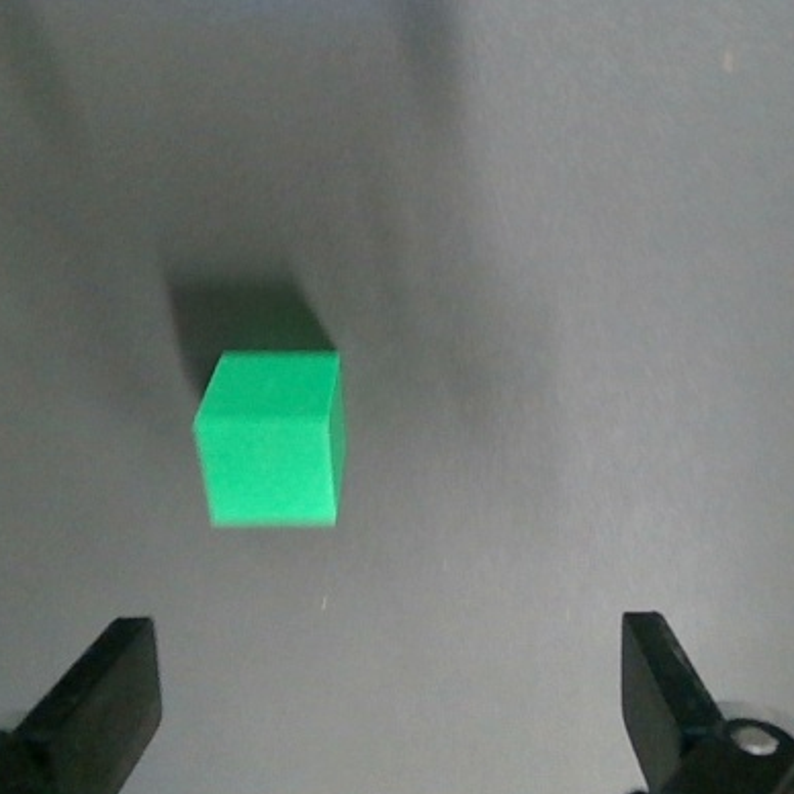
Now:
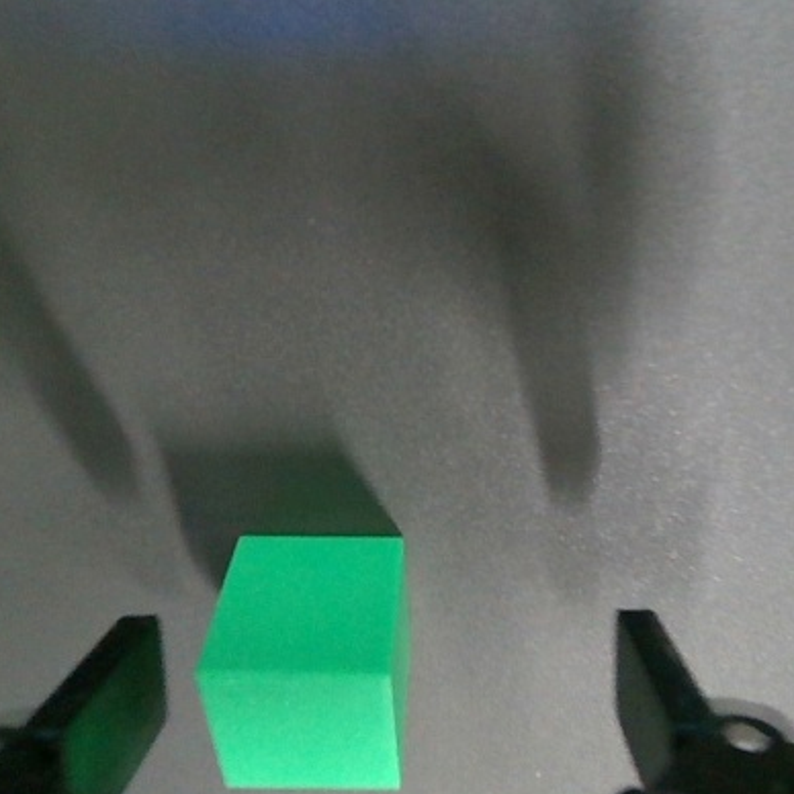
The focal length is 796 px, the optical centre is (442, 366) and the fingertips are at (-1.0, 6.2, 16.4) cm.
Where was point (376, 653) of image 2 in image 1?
[318, 406]
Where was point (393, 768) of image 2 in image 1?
[331, 503]
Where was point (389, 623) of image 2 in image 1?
[328, 395]
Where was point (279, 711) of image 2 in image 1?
[251, 453]
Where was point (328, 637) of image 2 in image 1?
[285, 401]
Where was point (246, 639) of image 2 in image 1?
[229, 400]
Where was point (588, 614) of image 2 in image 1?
[476, 423]
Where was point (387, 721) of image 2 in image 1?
[326, 461]
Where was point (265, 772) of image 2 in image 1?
[240, 508]
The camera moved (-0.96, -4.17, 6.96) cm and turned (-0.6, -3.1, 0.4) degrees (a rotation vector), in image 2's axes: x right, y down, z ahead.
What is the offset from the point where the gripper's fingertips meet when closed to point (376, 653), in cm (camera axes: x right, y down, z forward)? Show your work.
Match in image 1: (318, 406)
Lens distortion: small
With the camera's turn undone = (318, 406) rotated by (0.6, 3.1, -0.4) degrees = (362, 398)
Parallax in y = 398 - 653 = -255 px
Pixels from centre = 398 - 366 = 32 px
Depth = (focal length * move down - pixels from centre * move ahead) / parallax = (796 * (-4.17) - 32 * 6.96) / (-255) = (-3319.32 - 222.72) / (-255) = -3542.04 / (-255) = 13.9 cm
Right of the camera = (x - centre x) * depth / focal length = (376 - 442) * 13.9 / 796 = -1.2 cm
Down from the camera = (y - centre y) * depth / focal length = (653 - 366) * 13.9 / 796 = 5.0 cm
Offset = (right, down, depth) - fingertips = (-1.2, 5.0, 13.9) - (-1.0, 6.2, 16.4) = (-0.2, -1.2, -2.5) cm
Is that point where the fingertips would close? maybe
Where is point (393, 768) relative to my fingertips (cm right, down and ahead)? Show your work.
Match in image 1: (331, 503)
Lens distortion: small
With the camera's turn undone = (331, 503) rotated by (0.6, 3.1, -0.4) degrees = (376, 494)
Parallax in y = 494 - 768 = -274 px
Pixels from centre = 494 - 366 = 128 px
Depth = (focal length * move down - pixels from centre * move ahead) / parallax = (796 * (-4.17) - 128 * 6.96) / (-274) = (-3319.32 - 890.88) / (-274) = -4210.2 / (-274) = 15.4 cm
Right of the camera = (x - centre x) * depth / focal length = (393 - 442) * 15.4 / 796 = -0.9 cm
Down from the camera = (y - centre y) * depth / focal length = (768 - 366) * 15.4 / 796 = 7.8 cm
Offset = (right, down, depth) - fingertips = (-0.9, 7.8, 15.4) - (-1.0, 6.2, 16.4) = (0.1, 1.6, -1.0) cm
Is that point where the fingertips would close? maybe
